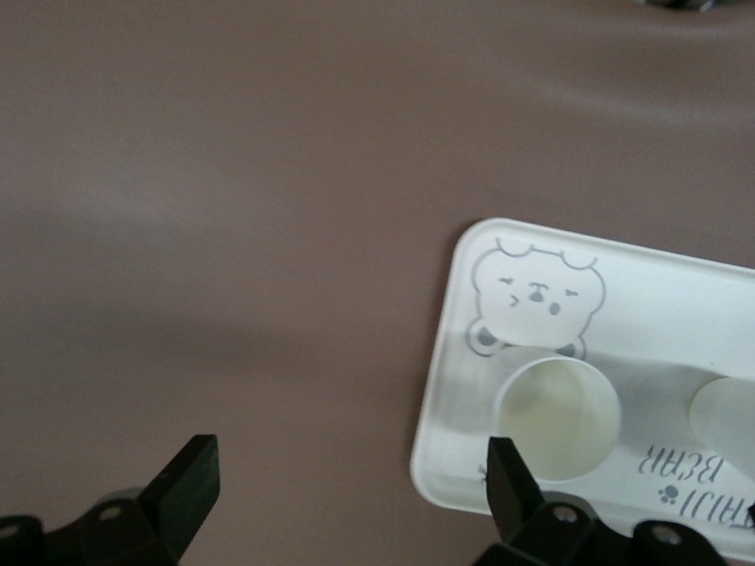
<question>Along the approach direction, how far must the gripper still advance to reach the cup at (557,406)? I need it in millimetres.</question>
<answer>180 mm from the fingertips.</answer>
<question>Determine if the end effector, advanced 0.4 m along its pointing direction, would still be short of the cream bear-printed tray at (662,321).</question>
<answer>nope</answer>
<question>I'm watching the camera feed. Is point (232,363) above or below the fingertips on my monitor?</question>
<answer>Point (232,363) appears above the fingertips in the shot.</answer>
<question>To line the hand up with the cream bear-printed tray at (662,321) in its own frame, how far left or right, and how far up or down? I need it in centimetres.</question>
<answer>You'd move 22.6 cm to the right and 2.0 cm up.</answer>
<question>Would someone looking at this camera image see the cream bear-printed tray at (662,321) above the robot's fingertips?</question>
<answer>Yep.</answer>
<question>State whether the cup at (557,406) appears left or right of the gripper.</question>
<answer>That's right.</answer>
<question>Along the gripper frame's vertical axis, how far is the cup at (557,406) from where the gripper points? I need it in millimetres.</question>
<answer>The up/down offset of the cup at (557,406) from the tool axis, in the tool frame, is 44 mm down.</answer>
